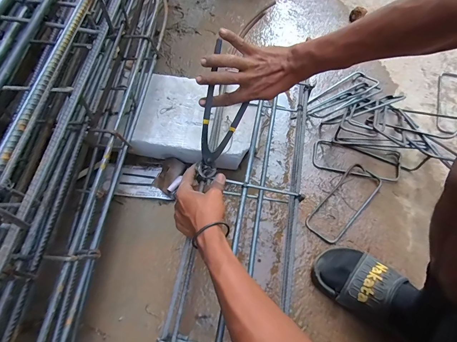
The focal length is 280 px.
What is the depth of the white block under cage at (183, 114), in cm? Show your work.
Endpoints: (139, 113), (251, 135)
Real size ≈ 27.5 cm
Size in the image = √((251 - 139)² + (135 - 113)²) = 114 px
Distance = focal length × real size / size in the image = 280 × 27.5 / 114 = 67.5 cm
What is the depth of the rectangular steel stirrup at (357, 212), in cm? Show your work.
Endpoints: (371, 172), (317, 236)
Real size ≈ 18.4 cm
Size in the image = √((371 - 317)² + (236 - 172)²) = 84 px
Distance = focal length × real size / size in the image = 280 × 18.4 / 84 = 61.3 cm
